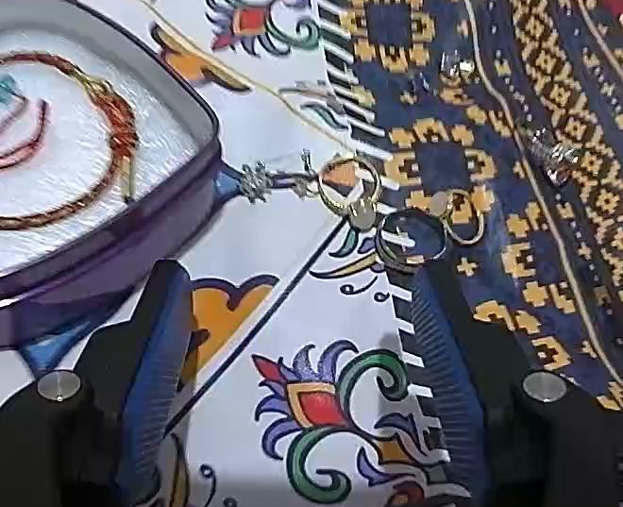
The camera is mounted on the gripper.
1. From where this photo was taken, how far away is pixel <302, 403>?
5.8 inches from the camera.
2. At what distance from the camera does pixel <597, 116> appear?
It's about 9.0 inches away.
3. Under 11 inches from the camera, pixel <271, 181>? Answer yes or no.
Yes
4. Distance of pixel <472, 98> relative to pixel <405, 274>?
Just about 3.4 inches.
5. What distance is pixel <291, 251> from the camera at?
It's roughly 6.7 inches from the lens.
